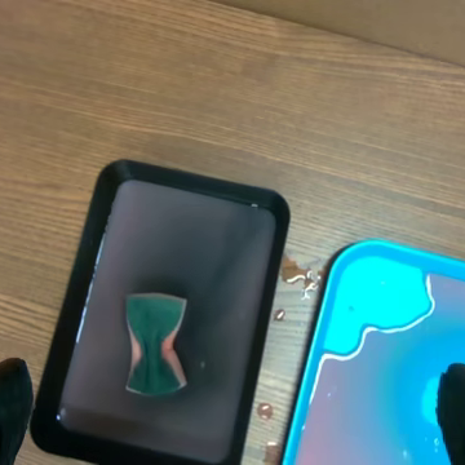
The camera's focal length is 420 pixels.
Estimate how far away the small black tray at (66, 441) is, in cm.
40.8
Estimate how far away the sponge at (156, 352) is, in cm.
37.8
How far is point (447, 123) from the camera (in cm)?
45.6
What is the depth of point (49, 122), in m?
0.454
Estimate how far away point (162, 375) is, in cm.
38.2
